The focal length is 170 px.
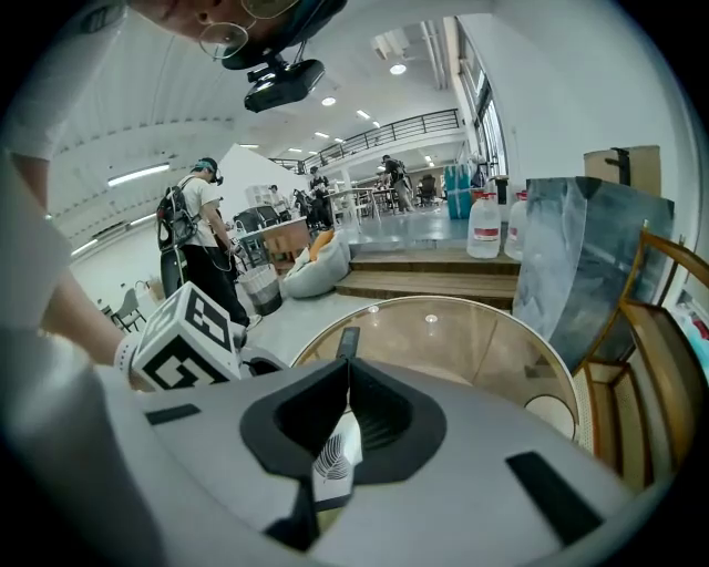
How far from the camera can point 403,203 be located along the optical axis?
429.3 cm

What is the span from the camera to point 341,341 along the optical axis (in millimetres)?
396

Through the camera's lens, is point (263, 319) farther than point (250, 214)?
No

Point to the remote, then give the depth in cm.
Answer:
(346,342), 38.6 cm

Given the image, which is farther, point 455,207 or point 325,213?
point 325,213

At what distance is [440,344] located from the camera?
482 mm

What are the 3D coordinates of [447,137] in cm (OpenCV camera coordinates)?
(343.6, -510.4, 453.1)

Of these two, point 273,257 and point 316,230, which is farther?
point 316,230

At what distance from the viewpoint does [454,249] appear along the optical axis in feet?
4.745

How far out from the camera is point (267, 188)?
4711mm

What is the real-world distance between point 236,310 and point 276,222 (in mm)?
2714

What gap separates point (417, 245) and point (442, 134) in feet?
20.373

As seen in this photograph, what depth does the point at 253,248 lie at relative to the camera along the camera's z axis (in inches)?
124.49

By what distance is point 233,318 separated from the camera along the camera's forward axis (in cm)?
122.1

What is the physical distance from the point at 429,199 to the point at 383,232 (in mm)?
4398

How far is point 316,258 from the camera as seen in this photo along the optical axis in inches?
65.23

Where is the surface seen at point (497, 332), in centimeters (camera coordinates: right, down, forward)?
(39.0, 14.9, 35.3)

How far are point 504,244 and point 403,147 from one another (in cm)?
644.3
